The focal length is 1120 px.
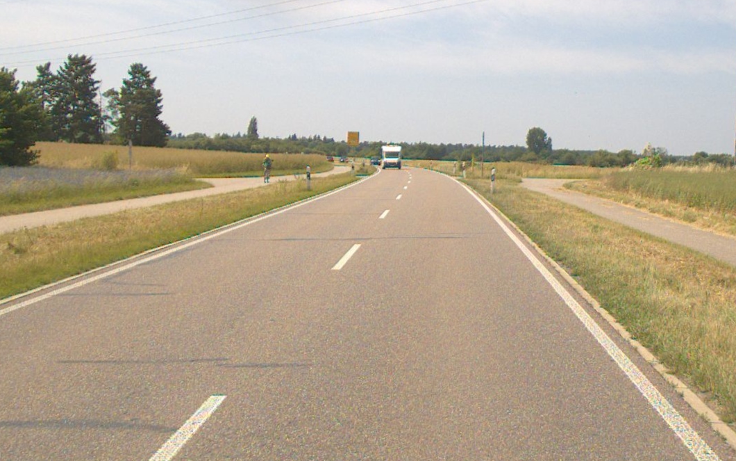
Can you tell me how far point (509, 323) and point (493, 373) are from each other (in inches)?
90.2

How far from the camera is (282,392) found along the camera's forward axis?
292 inches

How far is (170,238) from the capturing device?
19.8 metres

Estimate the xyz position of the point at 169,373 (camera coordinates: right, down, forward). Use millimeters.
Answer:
(-1395, 955, 8177)

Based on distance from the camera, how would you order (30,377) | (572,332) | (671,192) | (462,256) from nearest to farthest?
(30,377)
(572,332)
(462,256)
(671,192)

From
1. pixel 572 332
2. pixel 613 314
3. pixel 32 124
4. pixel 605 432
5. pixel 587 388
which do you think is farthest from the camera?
pixel 32 124

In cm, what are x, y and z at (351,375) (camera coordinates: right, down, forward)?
(-11, 96, 795)

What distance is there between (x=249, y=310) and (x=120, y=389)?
3.60m

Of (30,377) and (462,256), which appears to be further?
(462,256)

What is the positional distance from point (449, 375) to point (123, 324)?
145 inches

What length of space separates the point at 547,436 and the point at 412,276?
8043mm

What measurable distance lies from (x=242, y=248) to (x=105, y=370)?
33.6 ft

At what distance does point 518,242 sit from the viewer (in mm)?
19461

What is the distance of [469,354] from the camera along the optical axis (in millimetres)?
8692

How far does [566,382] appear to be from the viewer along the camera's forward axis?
24.9 ft

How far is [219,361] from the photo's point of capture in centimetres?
842

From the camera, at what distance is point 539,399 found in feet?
23.1

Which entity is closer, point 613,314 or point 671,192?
point 613,314

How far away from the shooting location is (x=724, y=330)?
8.91 metres

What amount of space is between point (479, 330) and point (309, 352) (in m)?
1.80

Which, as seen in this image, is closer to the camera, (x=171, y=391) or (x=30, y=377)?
(x=171, y=391)

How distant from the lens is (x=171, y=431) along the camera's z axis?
6389 mm

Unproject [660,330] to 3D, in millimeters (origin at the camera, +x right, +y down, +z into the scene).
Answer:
(2500, 821, 9489)
